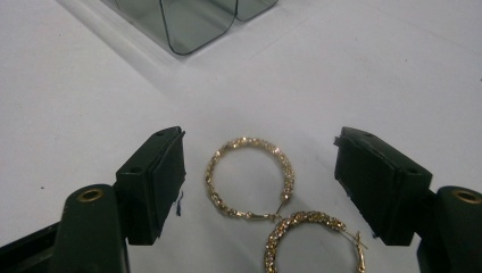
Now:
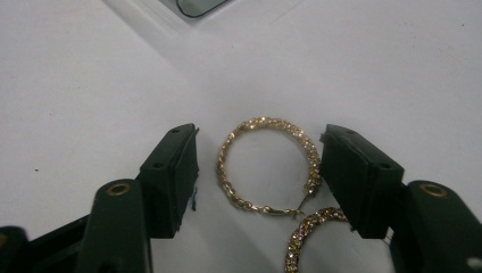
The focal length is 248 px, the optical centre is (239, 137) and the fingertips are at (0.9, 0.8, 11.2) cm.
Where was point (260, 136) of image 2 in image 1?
[242, 153]
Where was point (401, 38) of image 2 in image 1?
[358, 70]
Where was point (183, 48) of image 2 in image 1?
[174, 80]
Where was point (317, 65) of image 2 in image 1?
[289, 93]
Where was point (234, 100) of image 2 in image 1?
[219, 124]
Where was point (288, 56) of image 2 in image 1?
[264, 86]
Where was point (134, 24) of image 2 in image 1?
[131, 61]
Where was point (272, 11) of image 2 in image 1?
[250, 50]
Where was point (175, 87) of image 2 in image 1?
[168, 113]
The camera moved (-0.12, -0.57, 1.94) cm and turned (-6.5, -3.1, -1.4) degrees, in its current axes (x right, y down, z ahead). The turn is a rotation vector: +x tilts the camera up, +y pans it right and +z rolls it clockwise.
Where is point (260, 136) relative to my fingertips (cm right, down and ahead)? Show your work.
Same point in image 1: (242, 153)
Lens distortion: small
With the camera's turn undone = (242, 153) rotated by (6.5, 3.1, 1.4) degrees = (255, 125)
Shift in y = 125 - 136 = -11 px
Pixels from centre = 125 - 137 = -12 px
Depth = (focal length * move down - pixels from centre * move ahead) / shift = (248 * (-0.57) - (-12) * 1.94) / (-11) = (-141.36 - (-23.28)) / (-11) = -118.08 / (-11) = 10.7 cm
Right of the camera = (x - centre x) * depth / focal length = (260 - 239) * 10.7 / 248 = 0.9 cm
Down from the camera = (y - centre y) * depth / focal length = (136 - 137) * 10.7 / 248 = 0.0 cm
Offset = (right, down, depth) - fingertips = (0.9, 0.0, 10.7) - (0.9, 0.8, 11.2) = (0.0, -0.8, -0.5) cm
Between the fingers? yes
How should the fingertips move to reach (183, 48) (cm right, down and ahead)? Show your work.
Same point in image 1: (174, 80)
Lens distortion: small
With the camera's turn undone = (174, 80) rotated by (6.5, 3.1, 1.4) degrees = (188, 49)
Shift in x = 188 - 183 = 5 px, too small to triangulate
Depth: about 13.8 cm
Right of the camera = (x - centre x) * depth / focal length = (183 - 239) * 13.8 / 248 = -3.1 cm
Down from the camera = (y - centre y) * depth / focal length = (48 - 137) * 13.8 / 248 = -5.0 cm
Offset = (right, down, depth) - fingertips = (-3.1, -5.0, 13.8) - (0.9, 0.8, 11.2) = (-4.0, -5.8, 2.6) cm
Between the fingers? no
